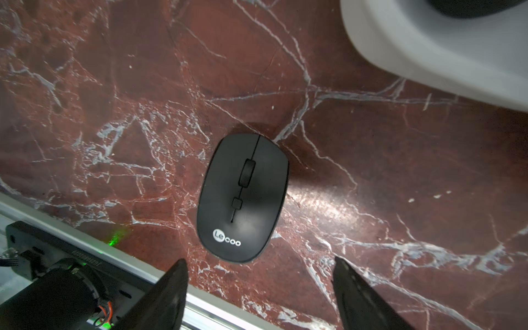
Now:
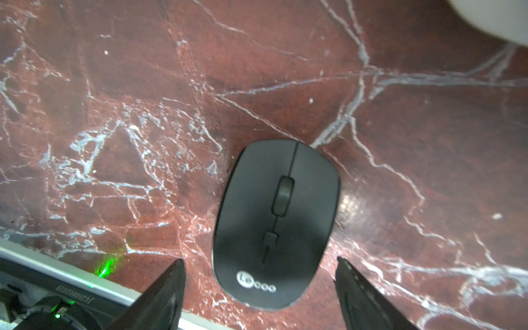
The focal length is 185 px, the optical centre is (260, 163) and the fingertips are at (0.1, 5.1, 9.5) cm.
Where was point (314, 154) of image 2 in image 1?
[272, 145]
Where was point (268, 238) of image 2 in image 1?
[235, 203]
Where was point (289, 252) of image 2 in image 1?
[250, 214]
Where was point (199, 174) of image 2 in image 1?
[192, 159]
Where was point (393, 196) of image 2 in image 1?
[335, 182]
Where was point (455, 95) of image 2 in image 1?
[371, 108]
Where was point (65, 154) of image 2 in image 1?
[92, 140]
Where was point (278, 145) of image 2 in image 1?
[246, 137]
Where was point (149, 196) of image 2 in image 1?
[153, 176]
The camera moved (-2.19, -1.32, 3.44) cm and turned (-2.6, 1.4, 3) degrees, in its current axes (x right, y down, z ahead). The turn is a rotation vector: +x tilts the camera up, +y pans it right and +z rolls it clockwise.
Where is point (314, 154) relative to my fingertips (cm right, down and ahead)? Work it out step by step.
Match in image 1: (272, 145)
Lens distortion: small
With the camera's turn undone = (272, 145) rotated by (2.6, -1.4, -3) degrees = (266, 136)
Shift in x = 266 - 314 = -48 px
Pixels from centre = 266 - 260 = 6 px
Depth = (focal length * move right - pixels from centre * move ahead) / shift = (185 * (-2.19) - 6 * 3.44) / (-48) = (-405.15 - 20.64) / (-48) = -425.79 / (-48) = 8.9 cm
Right of the camera = (x - centre x) * depth / focal length = (314 - 260) * 8.9 / 185 = 2.6 cm
Down from the camera = (y - centre y) * depth / focal length = (154 - 163) * 8.9 / 185 = -0.4 cm
From the fingertips = (right, down, depth) - fingertips = (2.6, -0.4, 8.9) - (0.1, 5.1, 9.5) = (2.5, -5.5, -0.6) cm
Between the fingers? no
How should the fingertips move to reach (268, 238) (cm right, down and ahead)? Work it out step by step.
Match in image 1: (235, 203)
Lens distortion: small
With the camera's turn undone = (235, 203) rotated by (2.6, -1.4, -3) degrees = (233, 196)
Shift in y = 196 - 238 = -42 px
Pixels from centre = 196 - 163 = 33 px
Depth = (focal length * move down - pixels from centre * move ahead) / shift = (185 * (-1.32) - 33 * 3.44) / (-42) = (-244.2 - 113.52) / (-42) = -357.72 / (-42) = 8.5 cm
Right of the camera ≈ 0.4 cm
Down from the camera ≈ 3.2 cm
From the fingertips = (right, down, depth) - fingertips = (0.4, 3.2, 8.5) - (0.1, 5.1, 9.5) = (0.3, -1.9, -1.0) cm
Between the fingers? no
